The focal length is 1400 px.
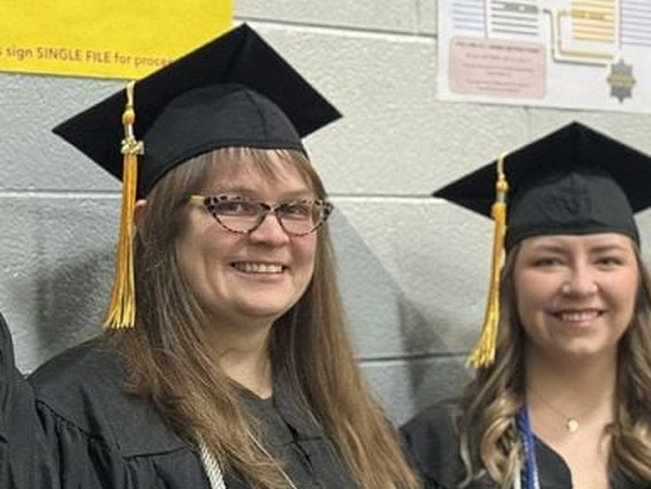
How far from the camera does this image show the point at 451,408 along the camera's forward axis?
231 centimetres

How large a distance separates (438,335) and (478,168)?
334 millimetres

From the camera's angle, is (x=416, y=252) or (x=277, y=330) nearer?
(x=277, y=330)

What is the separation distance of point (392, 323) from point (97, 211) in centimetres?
60

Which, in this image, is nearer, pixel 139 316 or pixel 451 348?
pixel 139 316

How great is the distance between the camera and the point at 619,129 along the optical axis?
2769 mm

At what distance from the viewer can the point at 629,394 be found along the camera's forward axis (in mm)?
2319

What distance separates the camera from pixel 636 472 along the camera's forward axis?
7.19 ft

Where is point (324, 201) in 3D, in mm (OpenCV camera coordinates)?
(-1, -63, 2033)

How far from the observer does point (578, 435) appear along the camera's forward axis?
2.27m

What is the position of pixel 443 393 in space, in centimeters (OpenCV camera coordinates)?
(22, 28, 262)

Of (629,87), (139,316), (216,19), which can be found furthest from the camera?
(629,87)

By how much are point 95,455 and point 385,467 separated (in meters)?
0.45

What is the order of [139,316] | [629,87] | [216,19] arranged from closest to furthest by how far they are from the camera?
1. [139,316]
2. [216,19]
3. [629,87]

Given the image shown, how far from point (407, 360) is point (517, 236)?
391 mm

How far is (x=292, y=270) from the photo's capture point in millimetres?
1997

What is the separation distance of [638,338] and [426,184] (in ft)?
1.61

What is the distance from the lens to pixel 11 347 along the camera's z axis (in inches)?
68.6

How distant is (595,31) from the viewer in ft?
9.01

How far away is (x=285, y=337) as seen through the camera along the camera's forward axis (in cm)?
211

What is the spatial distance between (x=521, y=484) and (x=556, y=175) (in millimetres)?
508

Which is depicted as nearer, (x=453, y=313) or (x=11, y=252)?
(x=11, y=252)

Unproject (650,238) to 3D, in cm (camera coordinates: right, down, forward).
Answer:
(66, -1, 283)
